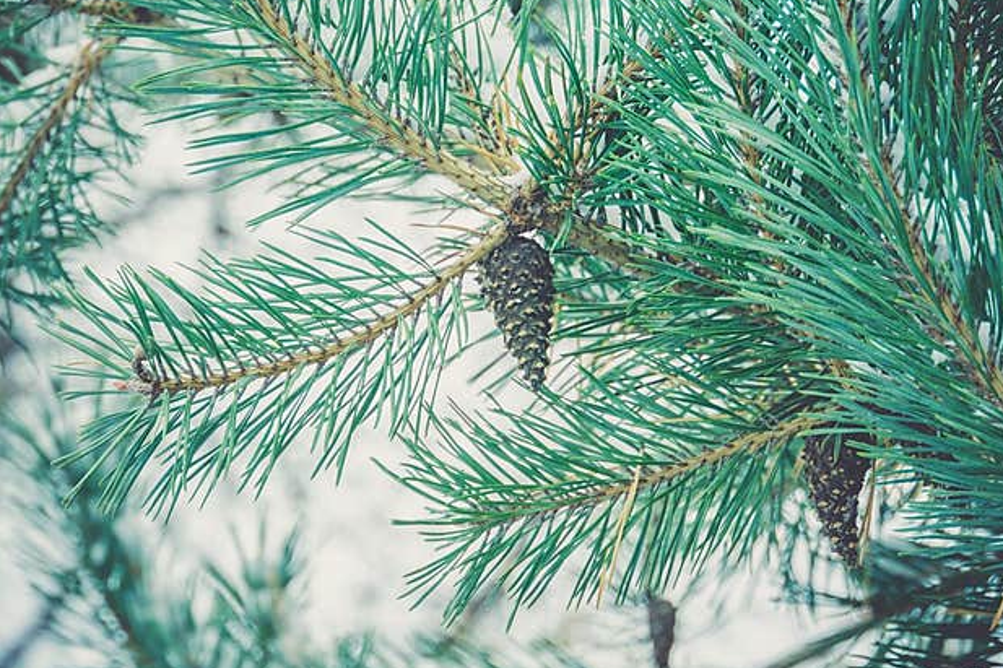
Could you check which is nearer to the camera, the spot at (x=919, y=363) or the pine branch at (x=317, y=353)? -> the spot at (x=919, y=363)
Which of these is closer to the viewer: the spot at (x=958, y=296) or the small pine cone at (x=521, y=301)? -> the spot at (x=958, y=296)
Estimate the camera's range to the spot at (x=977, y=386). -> 24.0 cm
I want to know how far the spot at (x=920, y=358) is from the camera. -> 23.9 cm
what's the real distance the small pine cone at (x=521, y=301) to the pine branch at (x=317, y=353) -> 6.4 cm
